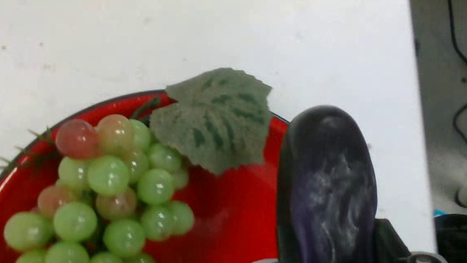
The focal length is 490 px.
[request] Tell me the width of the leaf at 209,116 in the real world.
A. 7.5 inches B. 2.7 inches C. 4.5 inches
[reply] B.
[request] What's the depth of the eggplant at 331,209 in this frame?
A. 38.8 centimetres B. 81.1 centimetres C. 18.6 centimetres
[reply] C.
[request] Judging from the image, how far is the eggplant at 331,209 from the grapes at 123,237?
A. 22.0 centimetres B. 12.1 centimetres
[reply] B.
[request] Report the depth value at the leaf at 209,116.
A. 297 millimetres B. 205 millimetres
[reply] A.
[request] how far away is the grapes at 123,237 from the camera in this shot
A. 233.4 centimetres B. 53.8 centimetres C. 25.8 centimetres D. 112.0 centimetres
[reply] C.
